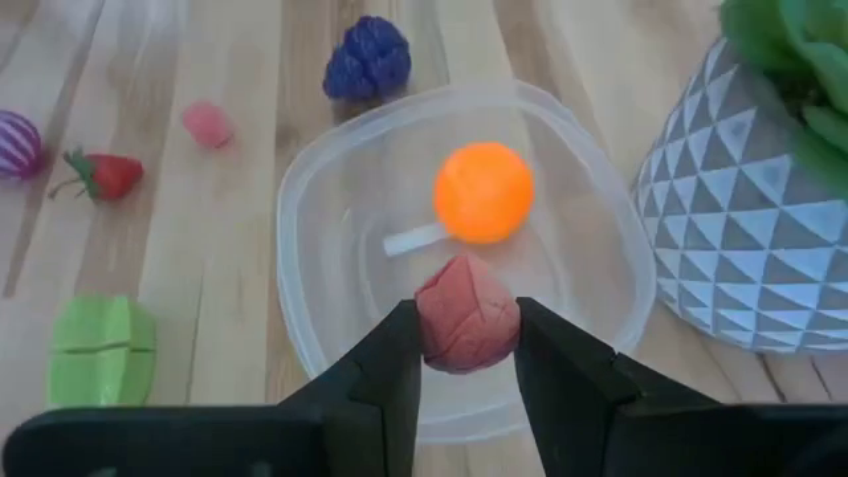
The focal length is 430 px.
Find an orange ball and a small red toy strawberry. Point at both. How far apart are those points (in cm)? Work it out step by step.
Orange ball: at (484, 179), depth ≈ 21.4 cm
Small red toy strawberry: at (110, 172), depth ≈ 28.9 cm
Offset in the image plane ≈ 24.3 cm
Depth offset = 28.9 - 21.4 = 7.5 cm
Total distance = sqrt(offset in the image plane^2 + depth offset^2) = sqrt(24.3^2 + 7.5^2) = 25.4 cm
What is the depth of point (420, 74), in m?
0.318
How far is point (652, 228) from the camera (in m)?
0.198
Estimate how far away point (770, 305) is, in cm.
16.0
